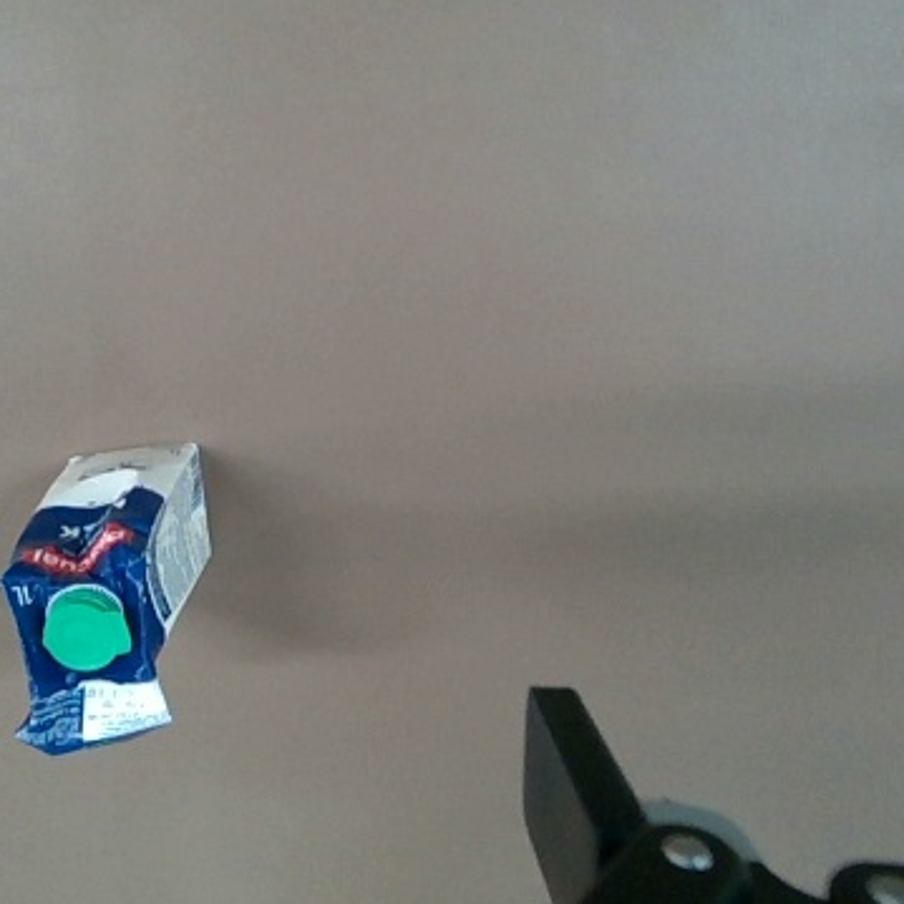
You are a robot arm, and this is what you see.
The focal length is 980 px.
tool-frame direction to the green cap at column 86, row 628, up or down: down
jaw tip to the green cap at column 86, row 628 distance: 0.235 m
